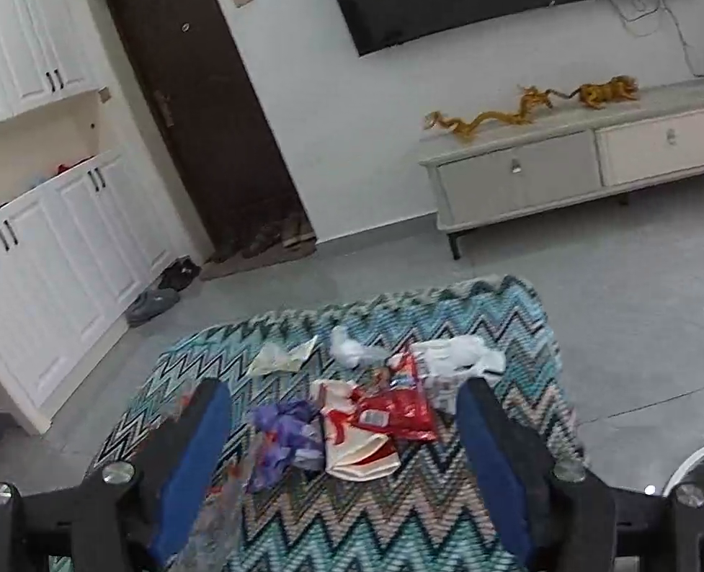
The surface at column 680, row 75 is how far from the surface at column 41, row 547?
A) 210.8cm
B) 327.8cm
A) 210.8cm
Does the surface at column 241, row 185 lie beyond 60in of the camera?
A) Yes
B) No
A) Yes
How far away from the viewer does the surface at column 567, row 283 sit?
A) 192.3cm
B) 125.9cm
B) 125.9cm
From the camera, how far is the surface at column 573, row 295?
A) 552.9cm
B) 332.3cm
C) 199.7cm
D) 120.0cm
D) 120.0cm
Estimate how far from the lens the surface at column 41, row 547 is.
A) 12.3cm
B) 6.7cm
B) 6.7cm
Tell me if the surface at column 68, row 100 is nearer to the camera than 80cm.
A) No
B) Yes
A) No
